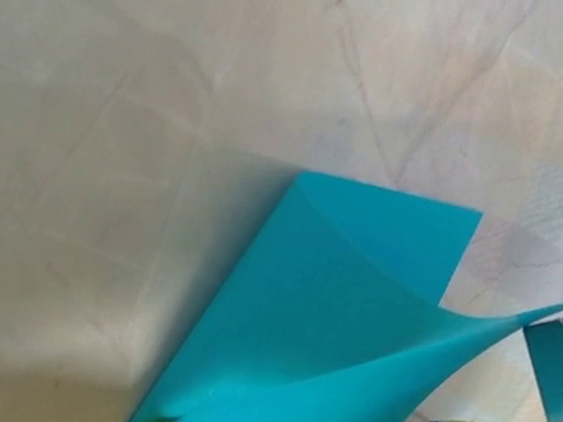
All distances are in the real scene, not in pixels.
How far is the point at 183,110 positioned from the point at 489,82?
80 millimetres

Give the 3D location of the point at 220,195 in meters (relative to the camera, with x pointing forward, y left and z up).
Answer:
(0.081, 0.008, 0.002)

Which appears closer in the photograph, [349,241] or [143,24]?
[143,24]

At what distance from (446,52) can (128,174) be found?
0.067 metres

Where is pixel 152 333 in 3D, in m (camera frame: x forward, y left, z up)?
(0.083, 0.018, -0.017)

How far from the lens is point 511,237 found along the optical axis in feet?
0.590

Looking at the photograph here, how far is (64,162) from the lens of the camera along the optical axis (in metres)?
0.063

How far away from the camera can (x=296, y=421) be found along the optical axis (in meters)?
0.118

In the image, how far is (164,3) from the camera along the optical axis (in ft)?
0.207

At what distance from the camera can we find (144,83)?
0.215 feet

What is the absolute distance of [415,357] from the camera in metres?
0.138

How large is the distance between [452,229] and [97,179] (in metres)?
0.097

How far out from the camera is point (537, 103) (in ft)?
0.490

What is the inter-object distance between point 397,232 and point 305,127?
0.041m

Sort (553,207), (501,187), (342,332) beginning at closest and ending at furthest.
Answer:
(342,332) → (501,187) → (553,207)

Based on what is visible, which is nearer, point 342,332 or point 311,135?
point 311,135

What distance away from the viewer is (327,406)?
12.4cm
